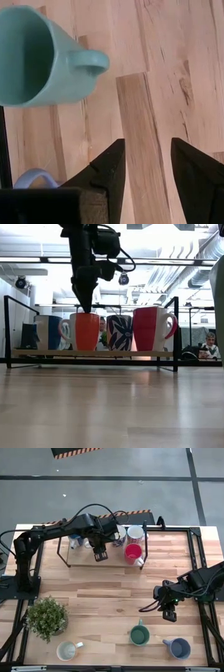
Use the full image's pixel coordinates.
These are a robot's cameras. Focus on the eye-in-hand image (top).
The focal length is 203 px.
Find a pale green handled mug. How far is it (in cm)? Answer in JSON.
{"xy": [27, 56], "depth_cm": 22.7}
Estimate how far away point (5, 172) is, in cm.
29.6
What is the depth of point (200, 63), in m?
0.223
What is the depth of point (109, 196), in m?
0.060
